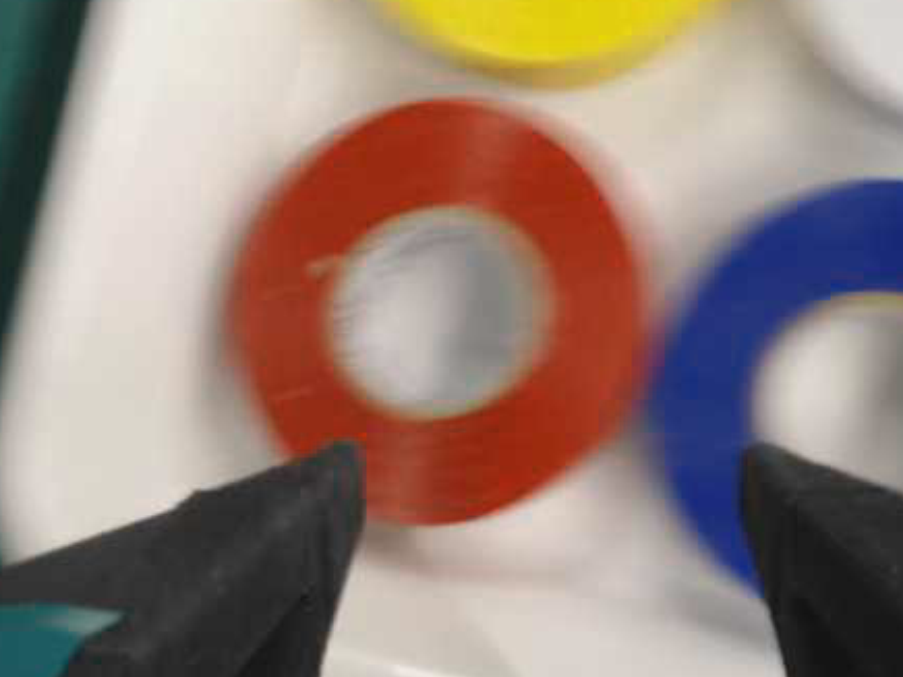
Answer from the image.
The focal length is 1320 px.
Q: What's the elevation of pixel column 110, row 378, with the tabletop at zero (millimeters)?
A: 25mm
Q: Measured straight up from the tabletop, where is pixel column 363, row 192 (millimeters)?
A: 16mm
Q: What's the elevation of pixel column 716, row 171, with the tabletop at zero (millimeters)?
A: 0mm
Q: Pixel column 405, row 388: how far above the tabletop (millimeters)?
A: 0mm
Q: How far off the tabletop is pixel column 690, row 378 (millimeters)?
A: 19mm
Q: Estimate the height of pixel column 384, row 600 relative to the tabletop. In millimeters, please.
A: 16mm
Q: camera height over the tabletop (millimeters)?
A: 244mm
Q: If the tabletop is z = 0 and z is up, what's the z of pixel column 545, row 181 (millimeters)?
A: 16mm
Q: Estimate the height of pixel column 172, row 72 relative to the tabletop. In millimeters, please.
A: 25mm
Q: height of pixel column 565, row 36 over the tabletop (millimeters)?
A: 17mm
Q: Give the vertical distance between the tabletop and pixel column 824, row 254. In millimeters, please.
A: 18mm
